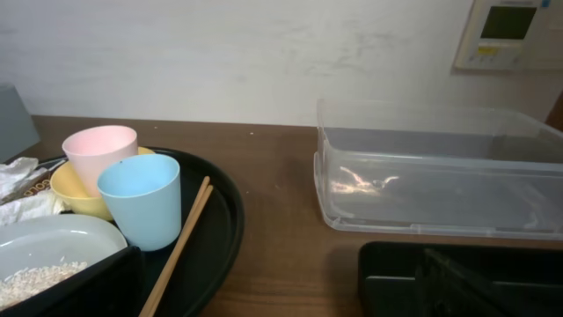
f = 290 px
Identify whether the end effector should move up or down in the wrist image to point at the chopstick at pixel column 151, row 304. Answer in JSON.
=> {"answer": "down"}
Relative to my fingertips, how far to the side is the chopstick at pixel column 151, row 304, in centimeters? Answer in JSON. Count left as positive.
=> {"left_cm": 10.6}
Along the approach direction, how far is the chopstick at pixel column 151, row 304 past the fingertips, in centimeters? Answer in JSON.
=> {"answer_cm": 9.1}
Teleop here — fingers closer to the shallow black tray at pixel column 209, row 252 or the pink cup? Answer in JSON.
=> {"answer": "shallow black tray"}
